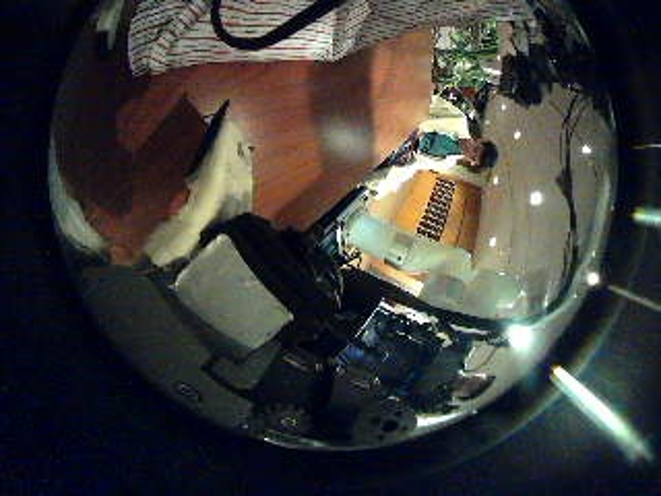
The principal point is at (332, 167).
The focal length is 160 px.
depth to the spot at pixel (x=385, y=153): 0.302 m
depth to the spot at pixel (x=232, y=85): 0.076 m
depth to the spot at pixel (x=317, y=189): 0.167 m
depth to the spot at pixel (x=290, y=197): 0.140 m
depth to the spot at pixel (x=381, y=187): 0.755 m
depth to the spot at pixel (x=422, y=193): 5.266 m
